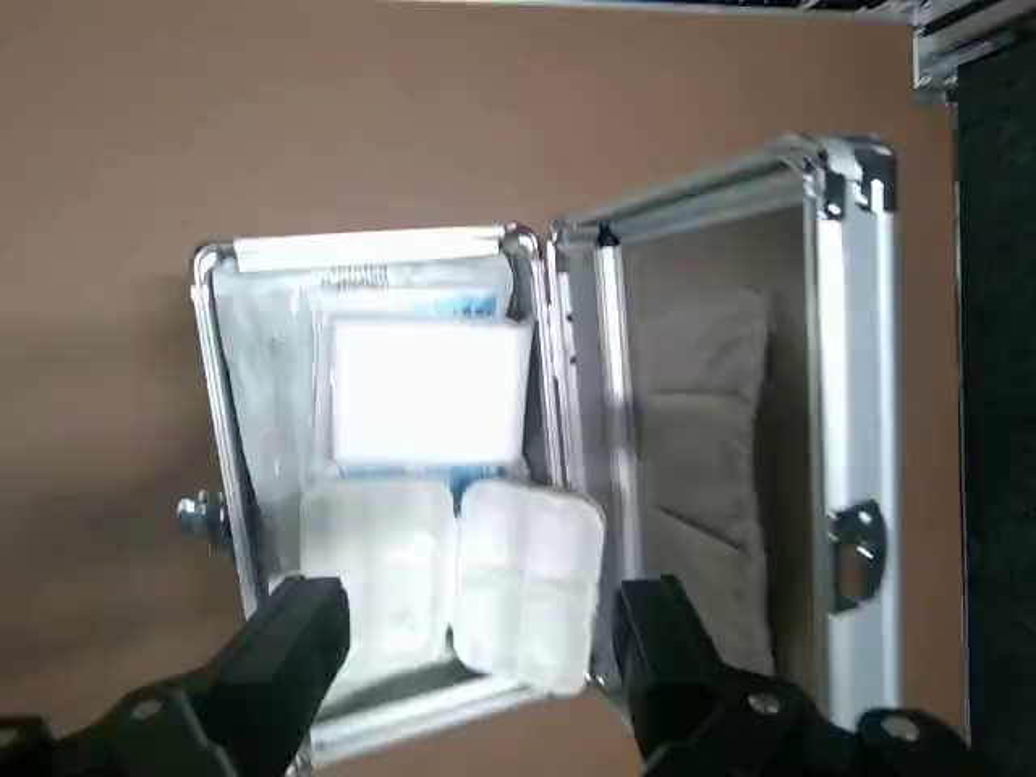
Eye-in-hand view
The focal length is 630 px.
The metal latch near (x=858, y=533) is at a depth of 180 mm.
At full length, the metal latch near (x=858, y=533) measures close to 29 mm.
